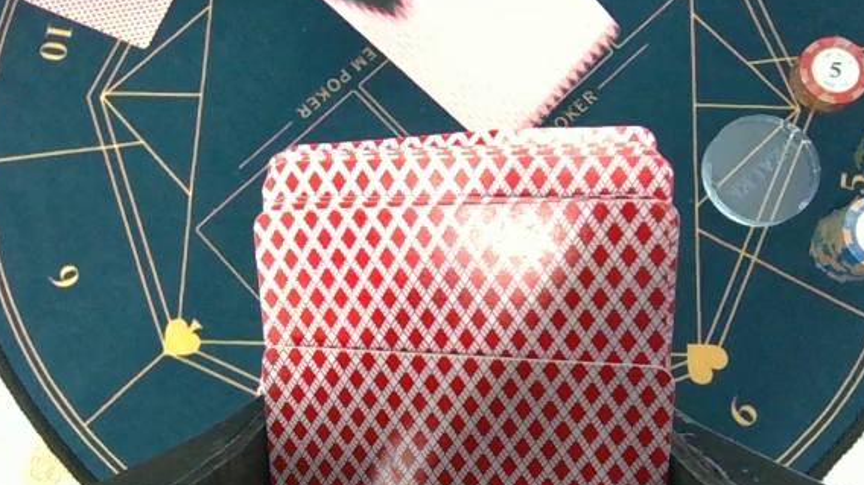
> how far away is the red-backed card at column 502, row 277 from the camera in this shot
That's 9.4 centimeters.
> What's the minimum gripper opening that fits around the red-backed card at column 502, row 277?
I'd put it at 2.2 centimeters.
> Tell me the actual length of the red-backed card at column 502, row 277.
close to 6.1 centimeters
